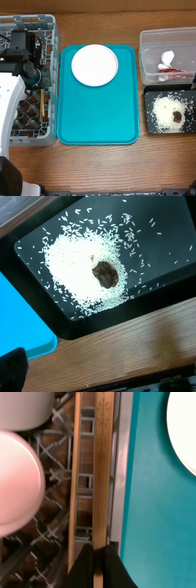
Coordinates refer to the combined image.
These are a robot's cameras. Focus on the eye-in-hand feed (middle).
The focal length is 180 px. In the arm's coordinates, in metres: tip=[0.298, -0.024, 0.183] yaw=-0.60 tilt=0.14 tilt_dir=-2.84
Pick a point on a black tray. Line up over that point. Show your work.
Black tray: pixel (194, 245)
Spot straight below the gripper: (122, 252)
Offset right in the image ≈ 0.097 m
Offset up in the image ≈ 0.013 m
Image right, in the arm's axes = (cos(yaw), sin(yaw)) = (cos(-0.60), sin(-0.60)) = (0.825, -0.565)
Image up, in the arm's axes = (-sin(yaw), cos(yaw)) = (0.565, 0.825)
Move = offset right × image right + offset up × image up = 0.097 × (0.825, -0.565) + 0.013 × (0.565, 0.825) = (0.087, -0.044) m
Target = tip + move = (0.298, -0.024) + (0.087, -0.044) = (0.385, -0.068) m
Distance to move = √(0.087² + (-0.044)²) = 0.097 m
Lined up already (within 0.02 m)? 0.097 ≥ 0.02, so no
